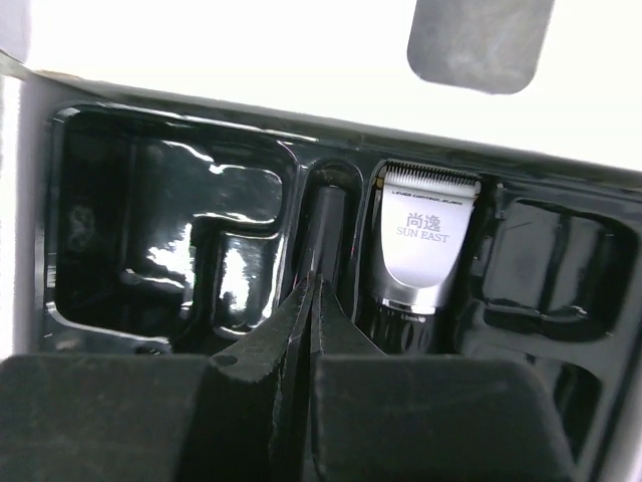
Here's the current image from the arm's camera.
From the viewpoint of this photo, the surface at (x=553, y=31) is 0.129 m away.
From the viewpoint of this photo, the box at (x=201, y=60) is 0.145 m away.
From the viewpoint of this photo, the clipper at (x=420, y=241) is 0.164 m away.
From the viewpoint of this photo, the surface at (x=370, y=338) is 0.171 m away.
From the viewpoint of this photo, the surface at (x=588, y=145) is 0.136 m away.
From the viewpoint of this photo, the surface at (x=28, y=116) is 0.159 m away.
